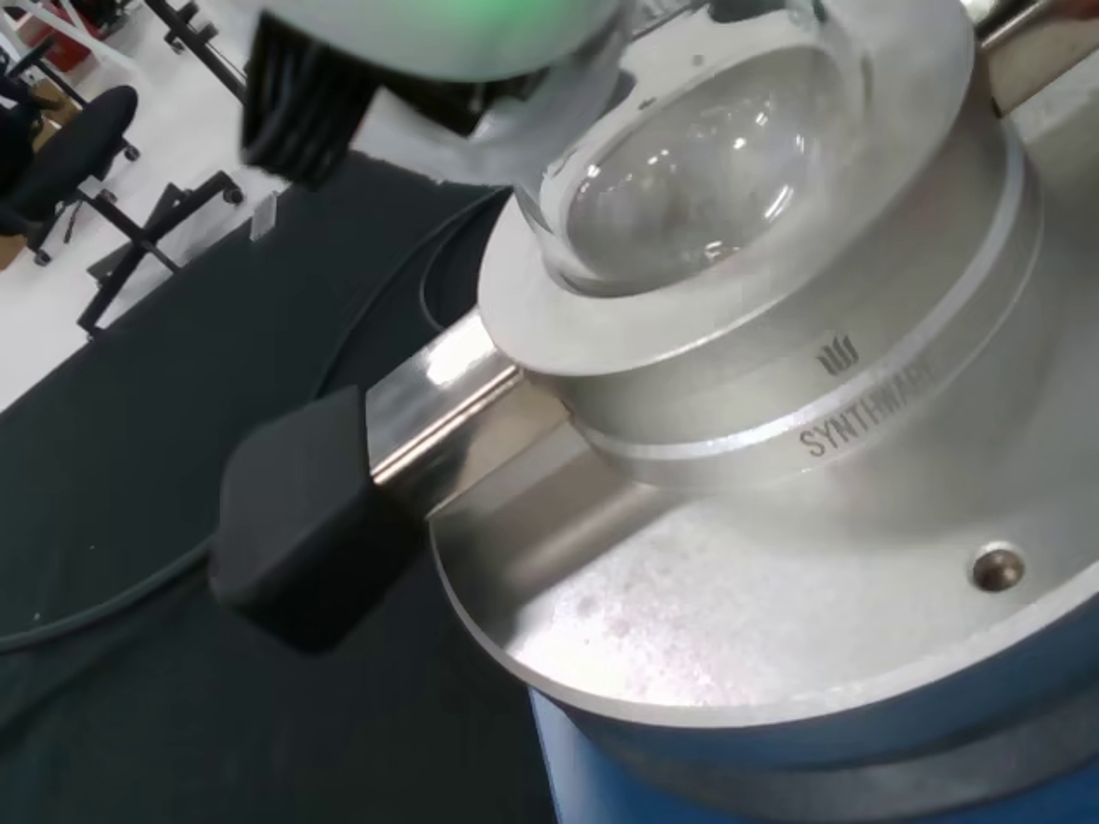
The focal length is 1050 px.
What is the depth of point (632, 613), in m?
0.14
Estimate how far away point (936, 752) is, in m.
0.12
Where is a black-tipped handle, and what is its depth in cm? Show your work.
Position in the image: (315, 545)
Opposite edges: (210, 578), (386, 495)
Apparent span = √((386 - 210)² + (578 - 495)²) = 195 px
Physical span ≈ 3.2 cm
Distance from the camera = focal length × physical span / apparent span = 1050 × 3.2 / 195 = 17.2 cm
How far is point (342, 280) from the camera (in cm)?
54.0
